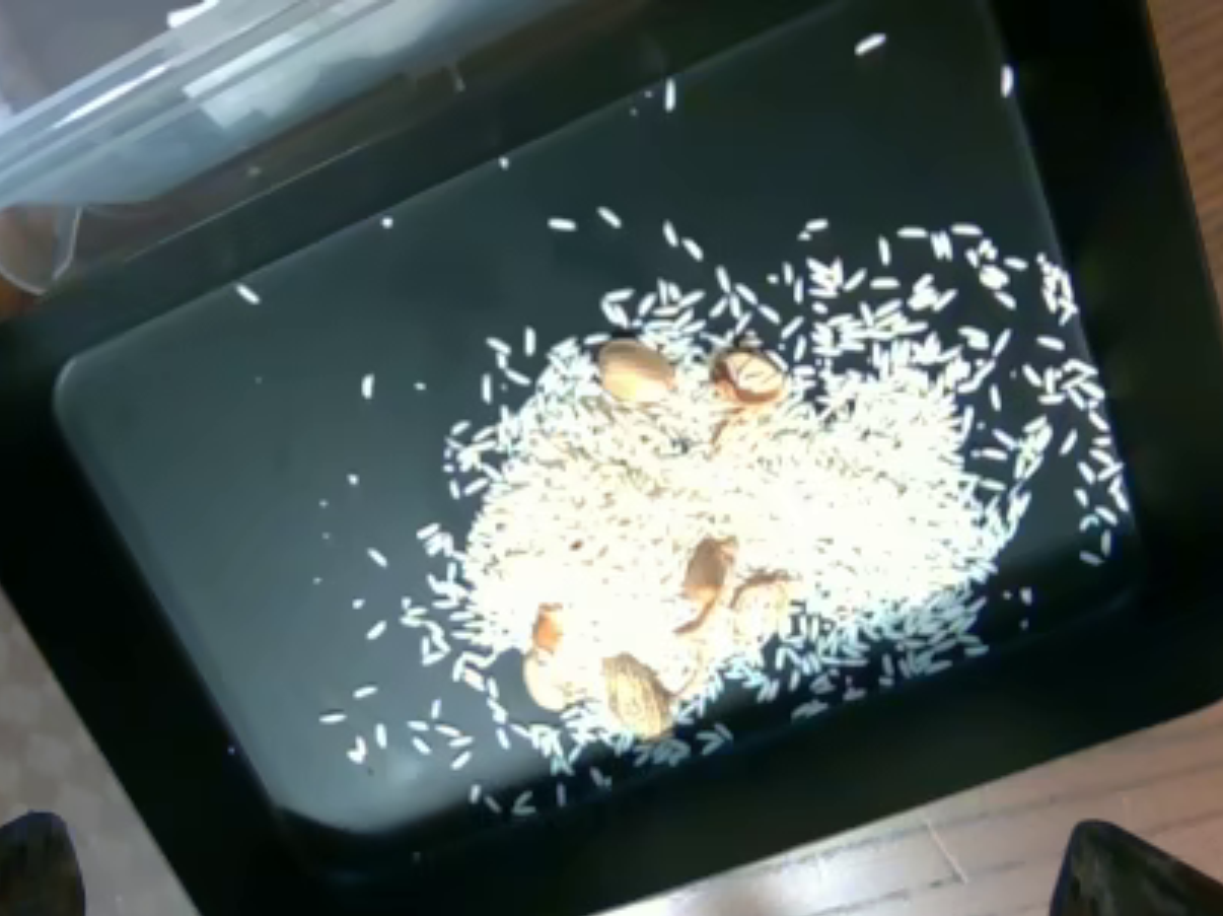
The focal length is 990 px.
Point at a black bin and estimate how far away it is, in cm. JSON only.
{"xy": [138, 610], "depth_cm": 26.6}
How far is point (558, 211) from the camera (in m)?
0.236
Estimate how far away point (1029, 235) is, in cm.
23.3
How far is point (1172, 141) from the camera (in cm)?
18.8
